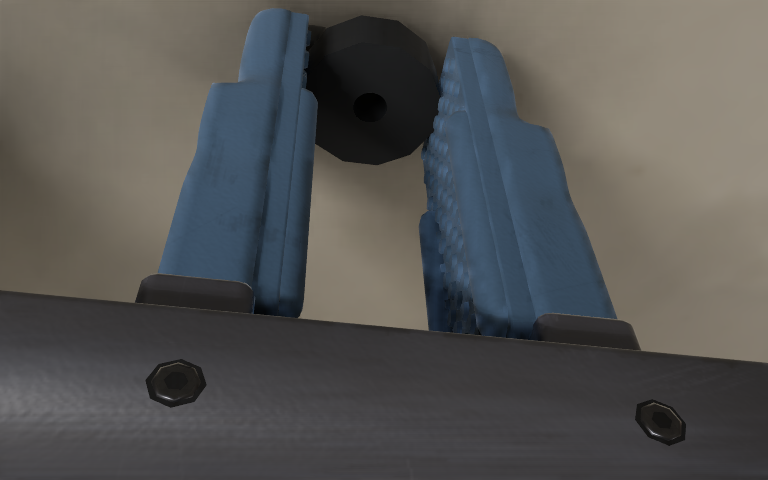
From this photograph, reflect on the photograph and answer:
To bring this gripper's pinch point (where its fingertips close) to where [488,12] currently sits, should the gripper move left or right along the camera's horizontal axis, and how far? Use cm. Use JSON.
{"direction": "right", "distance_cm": 2.4}

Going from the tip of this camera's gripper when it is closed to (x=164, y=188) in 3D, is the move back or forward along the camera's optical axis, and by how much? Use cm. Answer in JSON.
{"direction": "forward", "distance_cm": 2.5}

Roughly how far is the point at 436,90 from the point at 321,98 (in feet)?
0.073

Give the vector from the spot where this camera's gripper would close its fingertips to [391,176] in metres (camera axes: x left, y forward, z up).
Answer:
(-0.005, 0.024, -0.016)

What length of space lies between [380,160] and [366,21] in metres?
0.028

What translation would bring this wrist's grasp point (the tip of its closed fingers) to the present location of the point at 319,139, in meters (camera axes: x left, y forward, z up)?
(0.010, -0.001, -0.011)

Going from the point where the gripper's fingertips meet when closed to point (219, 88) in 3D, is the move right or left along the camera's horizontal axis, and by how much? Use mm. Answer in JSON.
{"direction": "left", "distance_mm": 22}

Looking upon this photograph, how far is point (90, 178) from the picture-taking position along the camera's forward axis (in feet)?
0.566

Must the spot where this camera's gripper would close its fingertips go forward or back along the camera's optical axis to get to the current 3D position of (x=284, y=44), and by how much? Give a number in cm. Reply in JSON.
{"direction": "back", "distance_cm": 2.3}

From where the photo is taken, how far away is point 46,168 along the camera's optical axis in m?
0.170

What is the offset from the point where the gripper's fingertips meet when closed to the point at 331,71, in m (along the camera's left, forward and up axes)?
(0.007, -0.011, 0.001)

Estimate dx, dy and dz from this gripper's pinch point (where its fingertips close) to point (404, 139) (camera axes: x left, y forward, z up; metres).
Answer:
(-0.007, -0.001, -0.011)

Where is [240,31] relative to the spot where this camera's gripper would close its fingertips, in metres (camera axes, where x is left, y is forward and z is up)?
(0.026, -0.001, 0.011)

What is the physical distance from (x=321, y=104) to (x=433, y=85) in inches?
0.87

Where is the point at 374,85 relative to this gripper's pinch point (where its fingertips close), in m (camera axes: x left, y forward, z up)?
(-0.001, -0.009, -0.002)

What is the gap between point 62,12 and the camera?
0.145 metres

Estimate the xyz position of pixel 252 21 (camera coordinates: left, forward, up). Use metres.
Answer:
(0.024, 0.135, 0.040)

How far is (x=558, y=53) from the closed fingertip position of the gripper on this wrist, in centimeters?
4.0

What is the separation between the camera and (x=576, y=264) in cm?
9.7

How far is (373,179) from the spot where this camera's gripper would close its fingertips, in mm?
30
